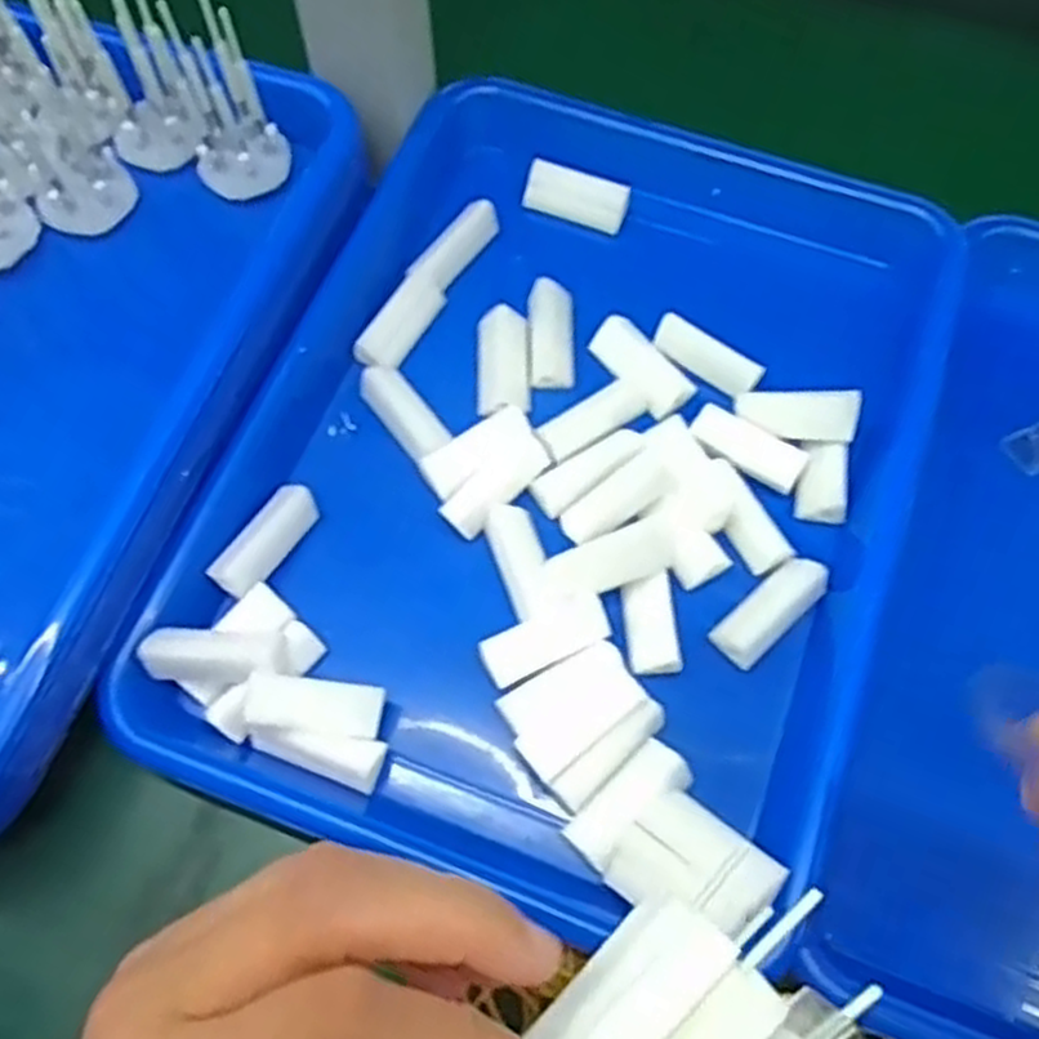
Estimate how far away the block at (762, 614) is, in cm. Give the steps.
Edge pixels: (724, 656), (818, 562)
Actual size ≈ 4.9 cm
Size in the image = √((818 - 724)² + (656 - 562)²) = 133 px
Focal length ≈ 940 px
Distance = focal length × actual size / size in the image = 940 × 4.9 / 133 = 34.6 cm
